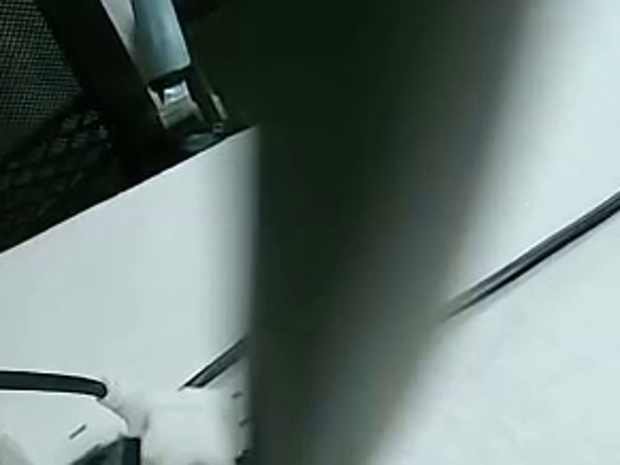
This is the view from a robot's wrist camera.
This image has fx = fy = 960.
closer to camera (the small white plug at <180, 442> vs pixel <546, 225>) - The small white plug at <180, 442>.
depth at pixel <182, 293> - 37.3 cm.
measured distance the small white plug at <180, 442> to pixel <75, 94> - 56.0 cm.
depth to pixel <484, 461> - 27.9 cm.
more distant: pixel <3, 62> or pixel <542, 284> - Pixel <3, 62>.
